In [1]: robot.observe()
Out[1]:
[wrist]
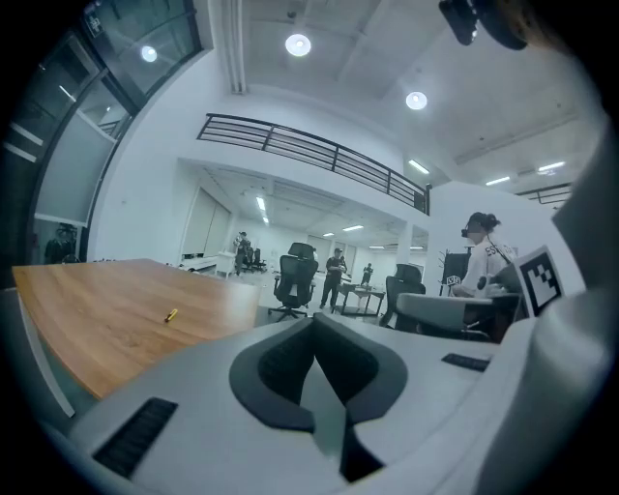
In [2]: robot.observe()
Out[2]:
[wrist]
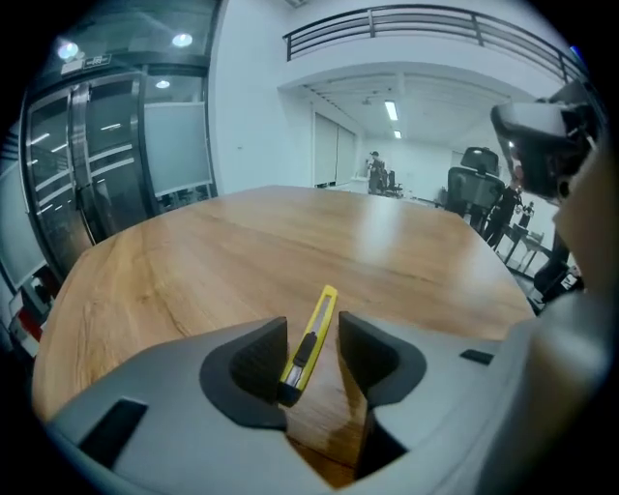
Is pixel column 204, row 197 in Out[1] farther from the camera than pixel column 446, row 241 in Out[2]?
Yep
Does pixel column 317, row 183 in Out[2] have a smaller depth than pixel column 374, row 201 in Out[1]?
Nope
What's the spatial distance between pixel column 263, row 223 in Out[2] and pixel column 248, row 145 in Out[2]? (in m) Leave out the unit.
2.19
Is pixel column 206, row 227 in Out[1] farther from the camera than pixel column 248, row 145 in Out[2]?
Yep
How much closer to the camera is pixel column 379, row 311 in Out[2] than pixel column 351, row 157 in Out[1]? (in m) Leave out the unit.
2.76
